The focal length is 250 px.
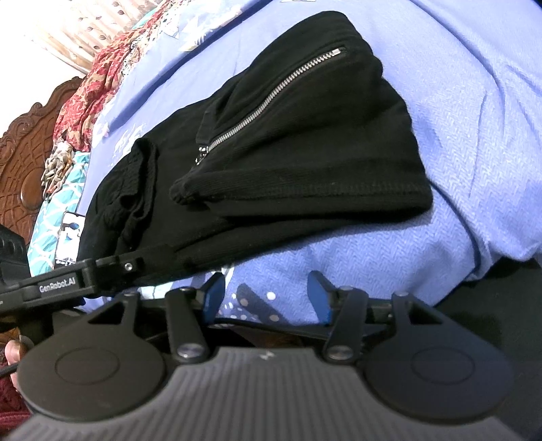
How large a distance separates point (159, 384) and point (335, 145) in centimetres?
14.1

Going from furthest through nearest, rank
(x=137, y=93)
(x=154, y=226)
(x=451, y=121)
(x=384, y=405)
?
(x=137, y=93)
(x=154, y=226)
(x=451, y=121)
(x=384, y=405)

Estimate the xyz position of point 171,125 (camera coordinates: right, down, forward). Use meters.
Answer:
(-0.142, -0.137, 0.331)

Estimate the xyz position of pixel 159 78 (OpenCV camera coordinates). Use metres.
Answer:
(-0.301, -0.387, 0.568)

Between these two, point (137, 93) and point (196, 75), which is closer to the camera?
point (196, 75)

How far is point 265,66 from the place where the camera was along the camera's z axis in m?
0.167

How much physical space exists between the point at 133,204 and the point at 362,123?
11.12 inches

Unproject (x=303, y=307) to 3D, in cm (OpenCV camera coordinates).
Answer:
(2.2, 5.5, 15.3)

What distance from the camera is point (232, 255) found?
177mm

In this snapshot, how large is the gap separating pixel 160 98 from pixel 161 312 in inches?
23.37

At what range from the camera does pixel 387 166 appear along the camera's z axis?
0.386 ft

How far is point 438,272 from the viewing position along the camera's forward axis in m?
0.116

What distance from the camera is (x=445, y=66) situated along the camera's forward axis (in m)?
0.115

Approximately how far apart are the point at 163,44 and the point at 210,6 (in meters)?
0.192

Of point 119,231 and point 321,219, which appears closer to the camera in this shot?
point 321,219

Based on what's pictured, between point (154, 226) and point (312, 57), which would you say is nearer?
point (312, 57)

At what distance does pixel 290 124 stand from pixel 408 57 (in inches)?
4.25

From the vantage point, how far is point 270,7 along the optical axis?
0.378 m

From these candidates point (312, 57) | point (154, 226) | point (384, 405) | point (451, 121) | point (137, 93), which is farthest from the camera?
point (137, 93)

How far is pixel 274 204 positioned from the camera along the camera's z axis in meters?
0.152

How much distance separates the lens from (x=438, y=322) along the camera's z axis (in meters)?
0.065

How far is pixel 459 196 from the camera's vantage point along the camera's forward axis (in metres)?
0.101

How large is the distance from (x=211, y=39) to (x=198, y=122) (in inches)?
13.98
